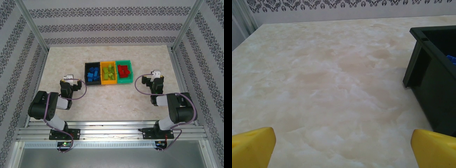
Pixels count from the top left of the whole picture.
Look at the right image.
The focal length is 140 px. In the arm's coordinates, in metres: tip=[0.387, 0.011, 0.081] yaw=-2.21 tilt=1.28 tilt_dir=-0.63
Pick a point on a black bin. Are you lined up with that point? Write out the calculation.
Black bin: at (431, 80)
Where the gripper would land if it went straight down: (344, 167)
Offset right in the picture ≈ 0.101 m
Offset up in the picture ≈ 0.074 m
Picture right, in the arm's axes = (cos(yaw), sin(yaw)) = (cos(-2.21), sin(-2.21)) = (-0.597, -0.803)
Picture up, in the arm's axes = (-sin(yaw), cos(yaw)) = (0.803, -0.597)
Move = offset right × picture right + offset up × picture up = 0.101 × (-0.597, -0.803) + 0.074 × (0.803, -0.597) = (-0.001, -0.125) m
New position = tip + move = (0.387, 0.011) + (-0.001, -0.125) = (0.386, -0.114) m
Length of the move = √((-0.001)² + (-0.125)²) = 0.125 m
Lined up (within 0.02 m)? 0.125 ≥ 0.02, so no
